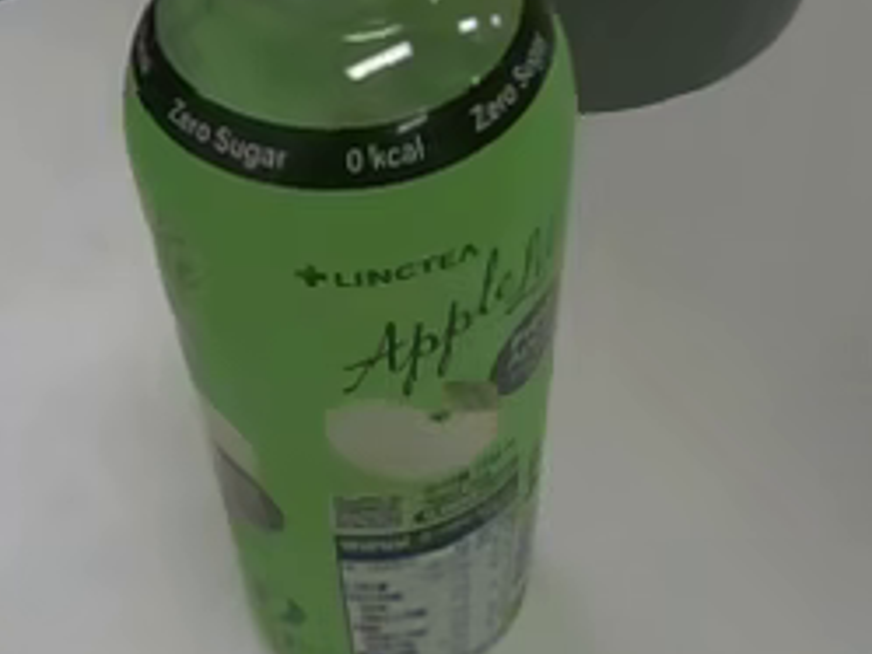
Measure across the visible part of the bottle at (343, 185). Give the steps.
True span ≈ 5.8 cm
Opposite edges: (138, 185), (565, 185)
Span in pixels = 565 - 138 = 427 px
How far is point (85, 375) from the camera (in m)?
0.355
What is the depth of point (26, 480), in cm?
33.8
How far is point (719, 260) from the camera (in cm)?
35.8
